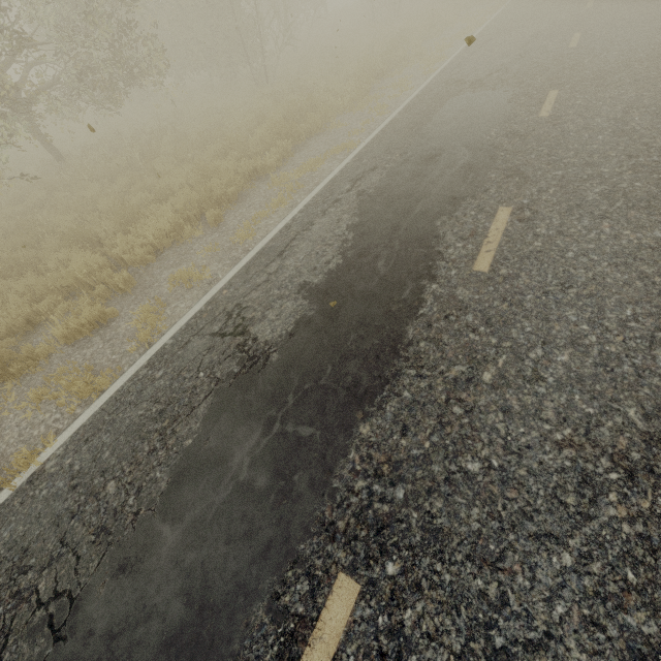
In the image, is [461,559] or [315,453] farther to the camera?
[315,453]

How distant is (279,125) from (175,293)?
6459mm

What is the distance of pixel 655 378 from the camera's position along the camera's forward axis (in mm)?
2822

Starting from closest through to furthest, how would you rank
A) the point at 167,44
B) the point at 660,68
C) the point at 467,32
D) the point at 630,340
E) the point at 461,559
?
the point at 461,559
the point at 630,340
the point at 660,68
the point at 467,32
the point at 167,44

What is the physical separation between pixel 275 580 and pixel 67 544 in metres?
2.03

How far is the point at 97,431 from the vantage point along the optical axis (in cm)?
380

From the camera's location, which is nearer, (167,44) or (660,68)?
(660,68)

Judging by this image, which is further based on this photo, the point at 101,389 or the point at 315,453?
the point at 101,389

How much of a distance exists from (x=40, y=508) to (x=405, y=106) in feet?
36.1

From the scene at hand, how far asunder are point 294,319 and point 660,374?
362 cm

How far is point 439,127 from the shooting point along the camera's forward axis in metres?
7.45

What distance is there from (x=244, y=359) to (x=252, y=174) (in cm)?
604

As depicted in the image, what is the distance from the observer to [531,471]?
254cm

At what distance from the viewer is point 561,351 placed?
315 cm

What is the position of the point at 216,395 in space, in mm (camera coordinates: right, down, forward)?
(-1284, 726, 3719)

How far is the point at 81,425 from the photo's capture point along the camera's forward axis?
395cm

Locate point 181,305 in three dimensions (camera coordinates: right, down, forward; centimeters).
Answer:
(-243, -41, 537)

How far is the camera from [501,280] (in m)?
3.91

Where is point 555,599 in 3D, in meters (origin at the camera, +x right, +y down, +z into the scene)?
(1.40, 1.67, 2.05)

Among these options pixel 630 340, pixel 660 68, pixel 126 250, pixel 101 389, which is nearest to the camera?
pixel 630 340

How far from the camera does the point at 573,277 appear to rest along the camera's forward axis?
3.72 m

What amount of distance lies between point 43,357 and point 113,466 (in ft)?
10.1

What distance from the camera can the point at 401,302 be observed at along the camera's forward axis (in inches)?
158
